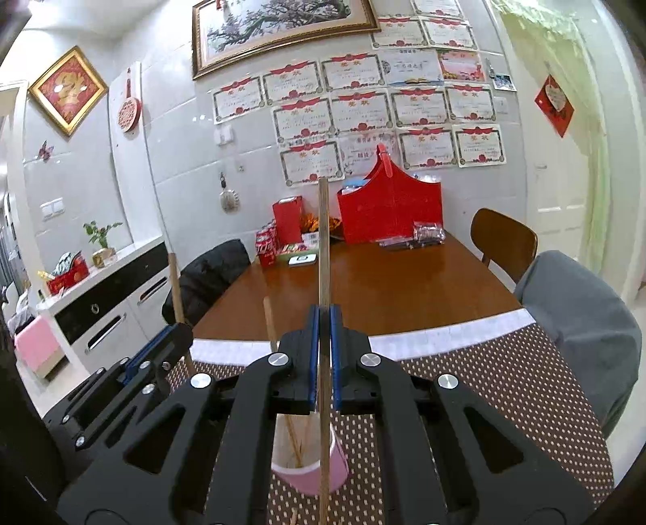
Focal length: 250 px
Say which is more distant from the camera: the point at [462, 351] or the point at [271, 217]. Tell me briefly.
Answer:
the point at [271, 217]
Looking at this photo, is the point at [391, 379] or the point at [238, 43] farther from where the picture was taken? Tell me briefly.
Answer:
Looks like the point at [238, 43].
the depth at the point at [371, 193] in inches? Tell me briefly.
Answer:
Estimated at 35.4 in.
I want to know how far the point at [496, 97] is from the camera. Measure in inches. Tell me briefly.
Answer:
32.6 in or so.
